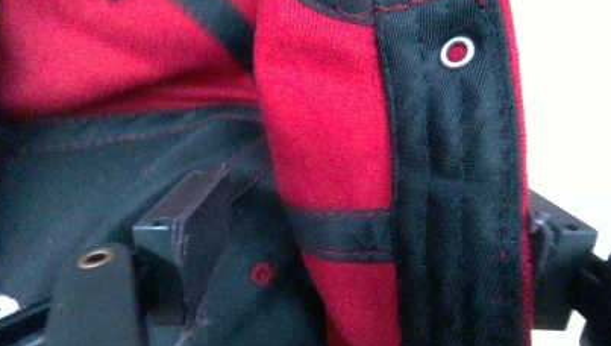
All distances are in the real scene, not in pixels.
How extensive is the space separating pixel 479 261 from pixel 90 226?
104 millimetres

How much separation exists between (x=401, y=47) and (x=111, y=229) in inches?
3.65

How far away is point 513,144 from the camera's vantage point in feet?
0.264

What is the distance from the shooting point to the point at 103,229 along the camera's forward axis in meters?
0.097

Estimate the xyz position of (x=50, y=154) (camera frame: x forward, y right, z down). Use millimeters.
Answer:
(105, -81, -6)

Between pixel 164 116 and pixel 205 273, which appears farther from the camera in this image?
pixel 164 116

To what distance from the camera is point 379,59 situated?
69mm

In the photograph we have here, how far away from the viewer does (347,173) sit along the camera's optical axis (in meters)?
0.073

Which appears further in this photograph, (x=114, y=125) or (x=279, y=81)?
(x=114, y=125)

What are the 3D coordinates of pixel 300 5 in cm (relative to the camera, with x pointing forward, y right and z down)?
(7.1, -0.1, -3.6)

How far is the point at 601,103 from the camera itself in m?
0.178

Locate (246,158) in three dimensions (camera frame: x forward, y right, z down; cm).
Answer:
(10.9, -1.9, -0.5)

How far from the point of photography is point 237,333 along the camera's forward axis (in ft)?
0.300

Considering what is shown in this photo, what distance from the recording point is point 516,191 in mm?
68

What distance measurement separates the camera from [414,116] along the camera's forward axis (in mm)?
69

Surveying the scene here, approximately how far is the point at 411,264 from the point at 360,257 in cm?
1.1

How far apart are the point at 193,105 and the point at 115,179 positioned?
0.110 feet

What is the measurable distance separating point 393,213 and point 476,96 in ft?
0.128

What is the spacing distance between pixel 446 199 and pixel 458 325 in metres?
0.027

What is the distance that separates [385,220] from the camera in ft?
0.239
